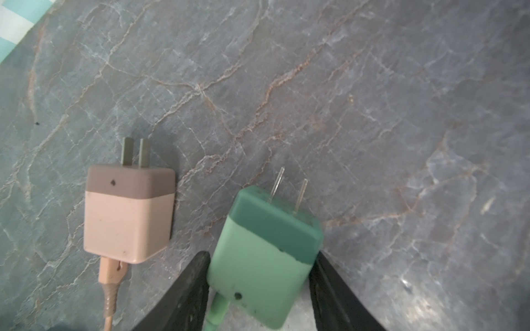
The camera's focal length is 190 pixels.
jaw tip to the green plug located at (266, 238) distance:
3 centimeters
